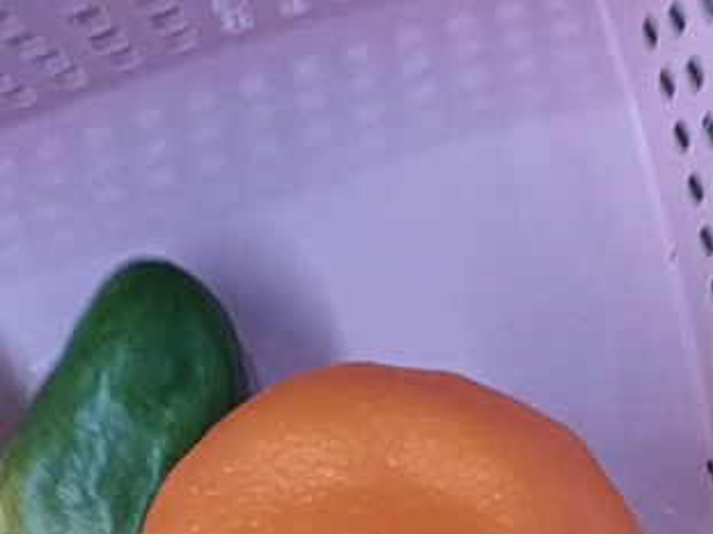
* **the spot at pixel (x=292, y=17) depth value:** 0.200 m
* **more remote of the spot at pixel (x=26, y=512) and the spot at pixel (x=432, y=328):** the spot at pixel (x=432, y=328)
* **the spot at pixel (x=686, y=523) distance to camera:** 0.224 m
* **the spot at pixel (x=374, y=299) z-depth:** 0.215 m
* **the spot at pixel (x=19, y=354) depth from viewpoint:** 0.211 m
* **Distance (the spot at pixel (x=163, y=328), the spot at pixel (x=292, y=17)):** 0.088 m
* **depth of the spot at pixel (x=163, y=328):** 0.174 m
